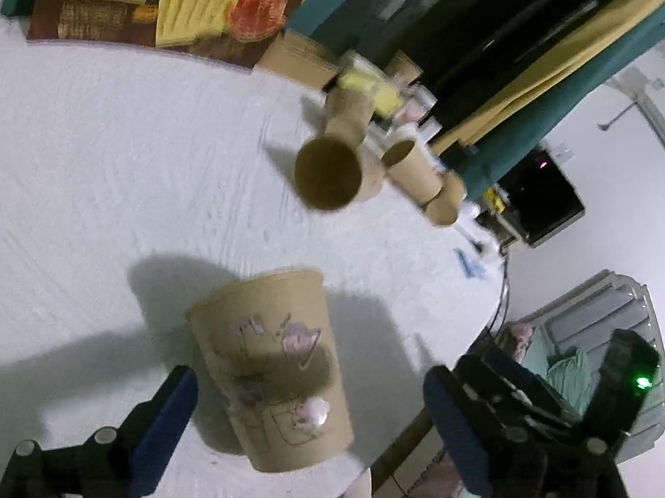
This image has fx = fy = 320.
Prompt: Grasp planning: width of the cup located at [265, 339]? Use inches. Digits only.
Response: 2.1

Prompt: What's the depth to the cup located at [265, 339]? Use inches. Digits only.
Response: 4.9

